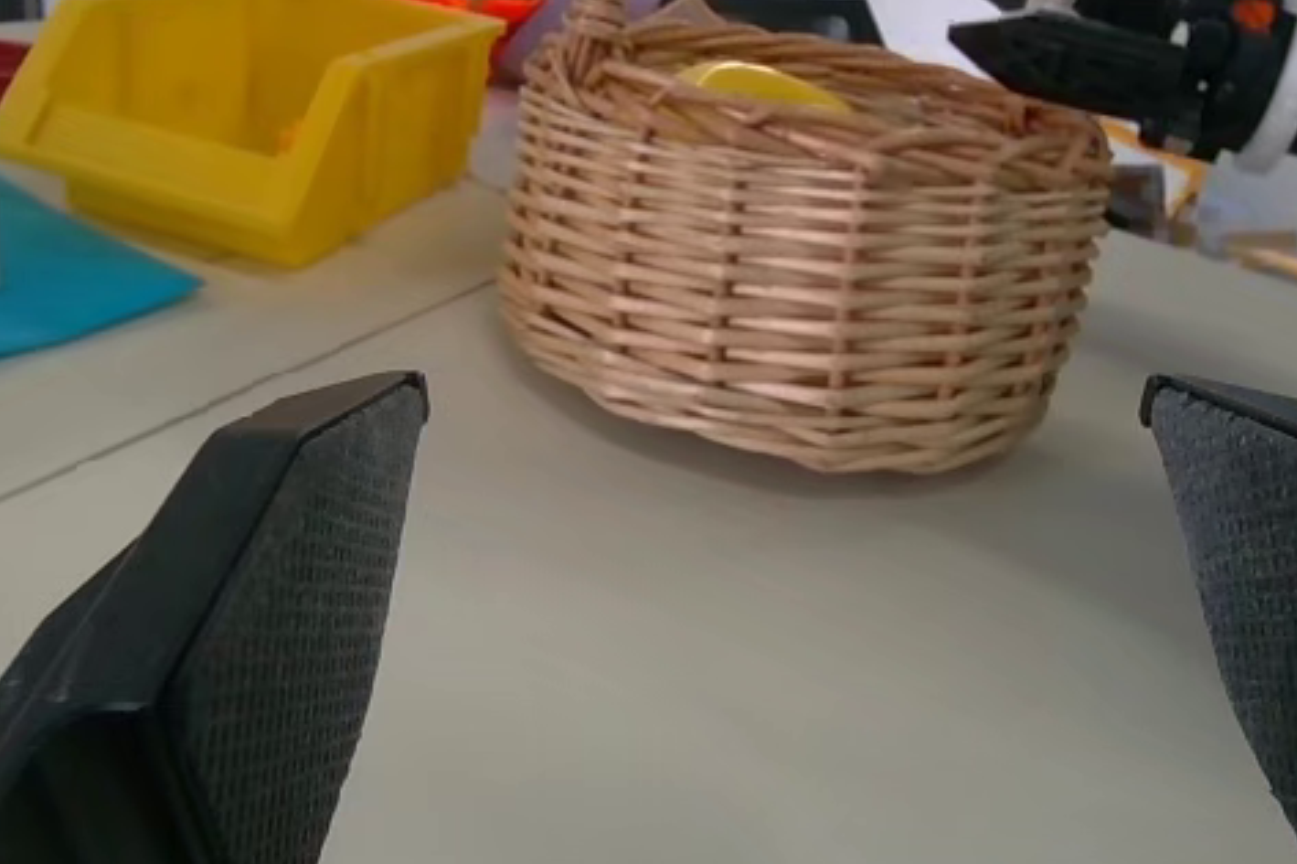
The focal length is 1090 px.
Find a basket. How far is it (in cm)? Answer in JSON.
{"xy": [810, 286], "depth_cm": 29.0}
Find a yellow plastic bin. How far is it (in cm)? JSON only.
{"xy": [256, 111], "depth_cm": 50.5}
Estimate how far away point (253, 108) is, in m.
0.50
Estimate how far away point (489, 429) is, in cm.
32.1
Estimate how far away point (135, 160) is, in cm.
37.7
